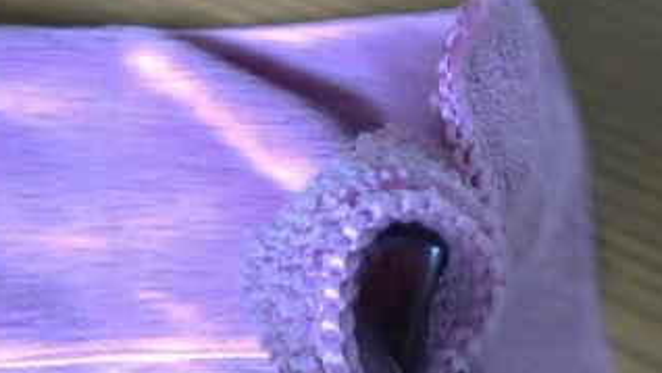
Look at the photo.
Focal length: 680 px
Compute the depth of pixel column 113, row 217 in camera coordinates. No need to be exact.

About 17 centimetres.

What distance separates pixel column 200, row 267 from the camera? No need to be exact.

About 17 centimetres.

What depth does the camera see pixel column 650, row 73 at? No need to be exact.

About 19 centimetres.

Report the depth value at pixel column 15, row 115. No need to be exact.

About 17 centimetres.

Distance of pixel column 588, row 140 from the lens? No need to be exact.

About 19 centimetres.

